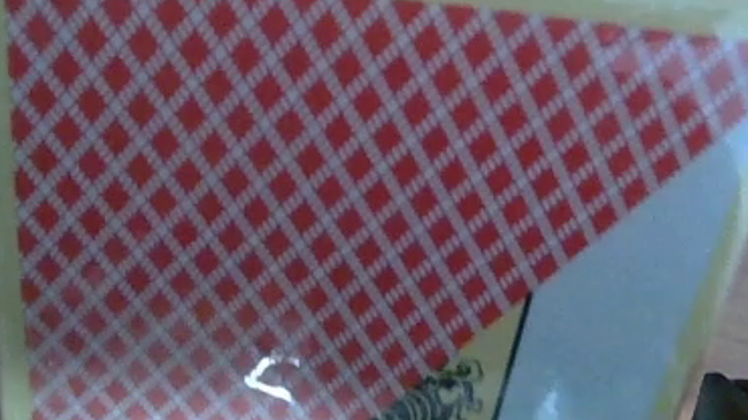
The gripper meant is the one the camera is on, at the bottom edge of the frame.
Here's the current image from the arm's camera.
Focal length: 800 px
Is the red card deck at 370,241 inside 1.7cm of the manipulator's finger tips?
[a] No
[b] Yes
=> [a] No
